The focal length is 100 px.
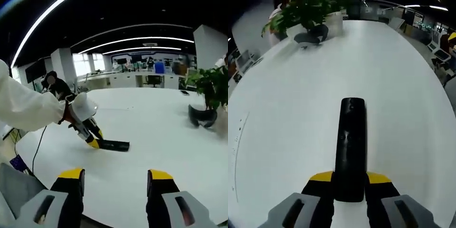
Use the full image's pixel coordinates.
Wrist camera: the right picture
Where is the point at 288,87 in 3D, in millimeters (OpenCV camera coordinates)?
(-138, -69, 225)

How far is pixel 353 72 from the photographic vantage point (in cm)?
22.2

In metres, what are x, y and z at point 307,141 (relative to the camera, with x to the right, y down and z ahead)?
(-0.057, 0.044, 0.151)

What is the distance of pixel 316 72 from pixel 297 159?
0.206 metres

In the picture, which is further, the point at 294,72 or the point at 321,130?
the point at 294,72

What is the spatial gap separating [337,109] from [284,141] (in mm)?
113

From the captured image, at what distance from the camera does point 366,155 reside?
0.130 meters

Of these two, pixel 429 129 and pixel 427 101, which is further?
pixel 427 101

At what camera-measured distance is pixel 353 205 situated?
95mm

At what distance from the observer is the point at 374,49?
11.23 inches

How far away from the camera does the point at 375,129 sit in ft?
0.486

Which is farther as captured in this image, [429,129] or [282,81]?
[282,81]

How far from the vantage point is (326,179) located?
0.079m

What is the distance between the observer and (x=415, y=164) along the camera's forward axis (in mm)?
110

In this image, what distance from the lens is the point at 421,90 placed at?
0.179 metres

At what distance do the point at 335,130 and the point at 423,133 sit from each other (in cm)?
15.4

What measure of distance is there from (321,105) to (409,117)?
0.528 feet

